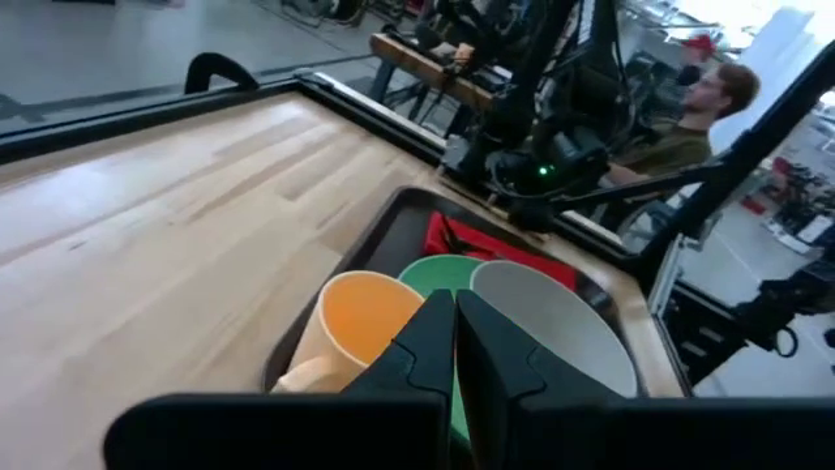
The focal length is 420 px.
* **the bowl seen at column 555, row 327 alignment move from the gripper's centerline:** right 13.4 centimetres, then down 18.8 centimetres
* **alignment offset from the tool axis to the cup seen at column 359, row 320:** left 5.7 centimetres, then down 11.2 centimetres
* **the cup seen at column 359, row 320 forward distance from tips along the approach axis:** 18.3 centimetres
